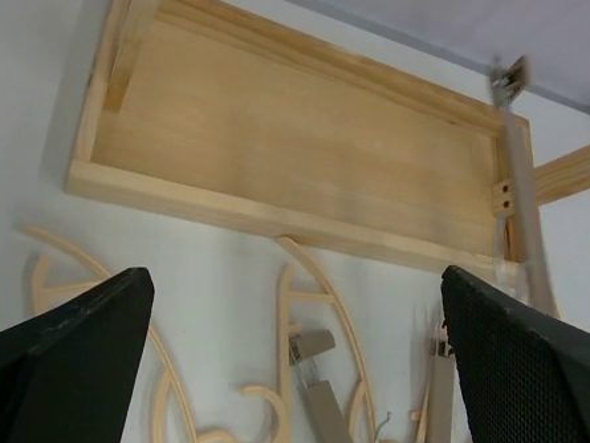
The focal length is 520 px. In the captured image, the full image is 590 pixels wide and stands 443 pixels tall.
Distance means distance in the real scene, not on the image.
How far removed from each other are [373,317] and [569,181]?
28.7 cm

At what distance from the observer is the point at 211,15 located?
22.25 inches

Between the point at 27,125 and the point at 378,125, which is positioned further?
the point at 378,125

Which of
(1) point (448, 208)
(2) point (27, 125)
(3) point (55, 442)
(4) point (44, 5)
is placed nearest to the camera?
(3) point (55, 442)

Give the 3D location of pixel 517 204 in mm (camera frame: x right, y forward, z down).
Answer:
(295, 687, -22)

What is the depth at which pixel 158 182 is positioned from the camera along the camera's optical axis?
0.465 metres

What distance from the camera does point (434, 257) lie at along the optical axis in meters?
0.592

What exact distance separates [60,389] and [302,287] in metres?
0.466

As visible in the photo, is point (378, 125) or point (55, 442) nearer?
point (55, 442)

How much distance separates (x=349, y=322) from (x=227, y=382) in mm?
148

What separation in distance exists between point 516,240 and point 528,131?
158 mm

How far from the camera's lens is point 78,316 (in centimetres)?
10.4

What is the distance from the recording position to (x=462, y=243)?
67.1 cm

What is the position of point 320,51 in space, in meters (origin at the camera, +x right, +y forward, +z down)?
(0.030, 0.612, -0.202)

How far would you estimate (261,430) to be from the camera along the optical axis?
49.1cm

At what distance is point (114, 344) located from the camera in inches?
4.75

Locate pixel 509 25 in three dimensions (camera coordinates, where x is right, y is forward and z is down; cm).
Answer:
(31.4, 75.2, -28.6)

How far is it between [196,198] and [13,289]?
0.173m

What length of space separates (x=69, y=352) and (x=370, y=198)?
0.548 meters

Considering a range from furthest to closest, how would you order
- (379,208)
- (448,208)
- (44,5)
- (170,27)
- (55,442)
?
(448,208) → (379,208) → (170,27) → (44,5) → (55,442)

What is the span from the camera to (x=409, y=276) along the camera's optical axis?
0.623 metres

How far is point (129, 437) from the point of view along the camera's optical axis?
1.439ft

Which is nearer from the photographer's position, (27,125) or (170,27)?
(27,125)
